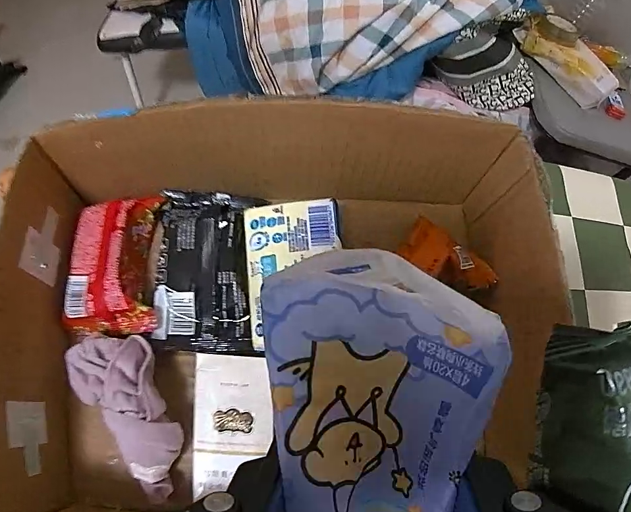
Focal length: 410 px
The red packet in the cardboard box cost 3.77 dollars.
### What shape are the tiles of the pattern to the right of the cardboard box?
Square, like a checkerboard

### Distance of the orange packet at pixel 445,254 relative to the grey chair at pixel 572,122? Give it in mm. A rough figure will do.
Around 779 mm, point to point.

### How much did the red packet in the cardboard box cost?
3.77 dollars

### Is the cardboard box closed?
No, the box is open at the top.

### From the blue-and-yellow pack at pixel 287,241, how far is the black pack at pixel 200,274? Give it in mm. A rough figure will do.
Roughly 66 mm in a straight line.

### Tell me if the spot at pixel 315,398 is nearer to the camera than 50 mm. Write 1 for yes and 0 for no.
0

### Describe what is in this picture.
An open cardboard box holds several packets and a crumpled cloth, with a large cartoon-printed pack in front and fabric and other clutter around it.

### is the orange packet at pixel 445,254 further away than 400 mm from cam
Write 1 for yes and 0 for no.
0

